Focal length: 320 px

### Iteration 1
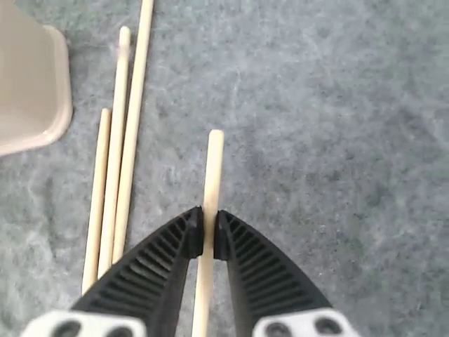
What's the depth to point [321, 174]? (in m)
~0.147 metres

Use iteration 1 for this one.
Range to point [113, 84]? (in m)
~0.177 metres


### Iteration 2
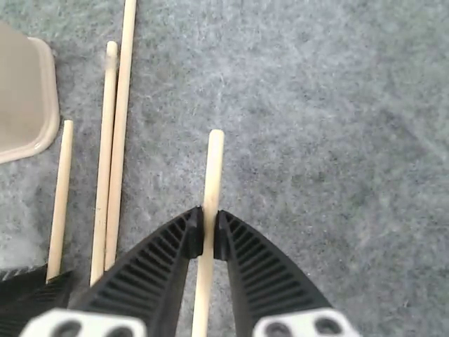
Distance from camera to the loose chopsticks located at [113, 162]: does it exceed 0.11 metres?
yep


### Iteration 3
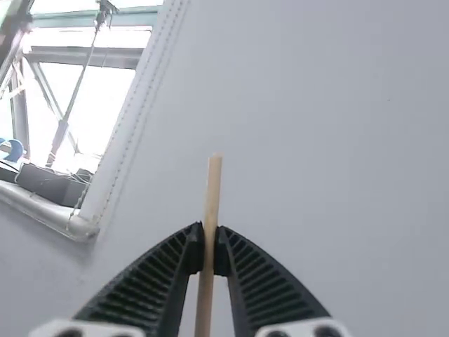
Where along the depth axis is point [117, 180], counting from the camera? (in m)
~0.529 metres

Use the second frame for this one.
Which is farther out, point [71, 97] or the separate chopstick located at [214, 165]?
point [71, 97]

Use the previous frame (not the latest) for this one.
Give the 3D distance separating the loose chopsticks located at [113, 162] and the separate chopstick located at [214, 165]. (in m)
~0.064 metres


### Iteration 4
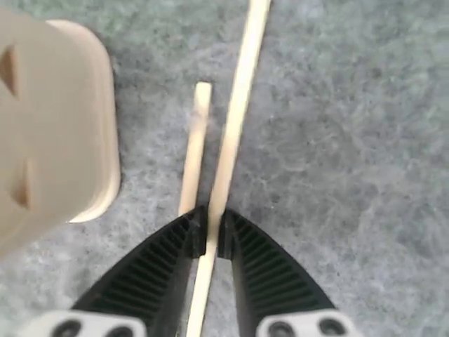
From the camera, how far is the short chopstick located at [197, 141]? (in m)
~0.116 metres

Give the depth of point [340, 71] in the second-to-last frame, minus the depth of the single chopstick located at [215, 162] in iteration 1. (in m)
0.268 metres

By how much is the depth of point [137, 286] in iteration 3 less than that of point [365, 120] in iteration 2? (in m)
0.058 metres

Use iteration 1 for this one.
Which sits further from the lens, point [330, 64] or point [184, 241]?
point [330, 64]

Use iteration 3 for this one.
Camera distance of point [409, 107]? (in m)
~0.355 metres

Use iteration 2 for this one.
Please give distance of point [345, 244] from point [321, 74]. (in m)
~0.081 metres

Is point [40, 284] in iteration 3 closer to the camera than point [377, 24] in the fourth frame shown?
nope

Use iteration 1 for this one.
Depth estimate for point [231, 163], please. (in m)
~0.157 metres

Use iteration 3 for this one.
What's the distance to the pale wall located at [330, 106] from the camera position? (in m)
~0.396 metres

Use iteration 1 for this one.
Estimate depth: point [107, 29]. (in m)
~0.183 metres

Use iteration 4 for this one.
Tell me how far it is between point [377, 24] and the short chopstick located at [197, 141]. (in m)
~0.073 metres

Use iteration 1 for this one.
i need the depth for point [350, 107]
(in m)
~0.149 metres

